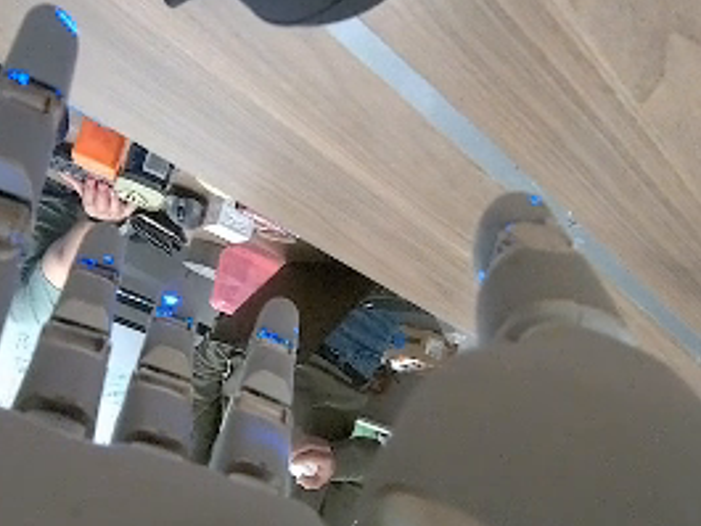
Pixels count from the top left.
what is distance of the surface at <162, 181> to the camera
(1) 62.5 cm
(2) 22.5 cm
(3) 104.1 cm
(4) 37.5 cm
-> 1
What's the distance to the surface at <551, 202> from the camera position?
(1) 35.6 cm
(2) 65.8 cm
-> 1
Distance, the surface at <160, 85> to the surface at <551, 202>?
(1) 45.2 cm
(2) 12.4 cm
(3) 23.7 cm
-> 3
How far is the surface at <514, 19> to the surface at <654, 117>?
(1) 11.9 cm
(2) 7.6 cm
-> 2
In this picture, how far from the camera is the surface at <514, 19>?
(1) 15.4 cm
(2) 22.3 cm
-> 2
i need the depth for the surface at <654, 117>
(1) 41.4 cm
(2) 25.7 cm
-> 2
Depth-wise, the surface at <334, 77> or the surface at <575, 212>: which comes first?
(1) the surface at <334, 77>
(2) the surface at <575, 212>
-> 1
